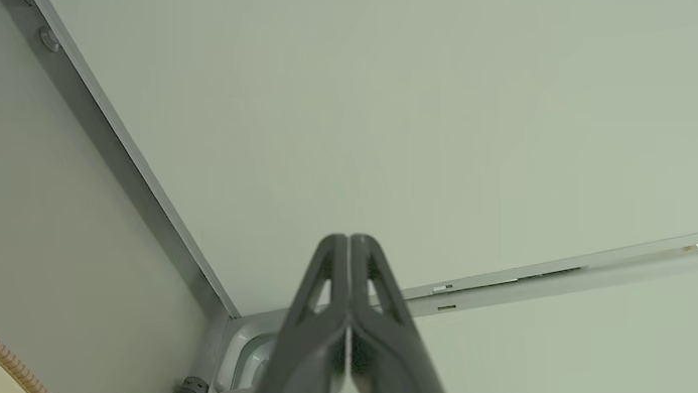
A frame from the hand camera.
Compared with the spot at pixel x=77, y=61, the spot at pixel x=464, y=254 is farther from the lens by 15.7cm.
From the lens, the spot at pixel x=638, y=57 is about 66.0cm away.
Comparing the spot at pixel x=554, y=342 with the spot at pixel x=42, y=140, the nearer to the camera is the spot at pixel x=42, y=140.
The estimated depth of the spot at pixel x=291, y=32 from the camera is 65.7cm.
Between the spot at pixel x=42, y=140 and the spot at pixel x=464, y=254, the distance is 67.3cm.
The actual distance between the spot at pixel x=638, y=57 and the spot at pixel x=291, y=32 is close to 45.6cm.
